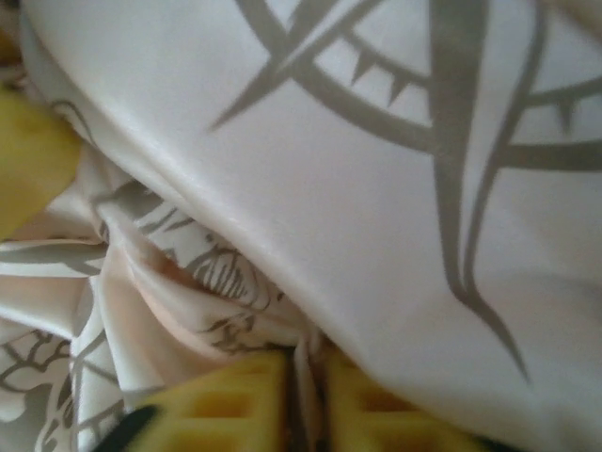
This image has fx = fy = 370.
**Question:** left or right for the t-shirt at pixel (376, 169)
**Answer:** Right.

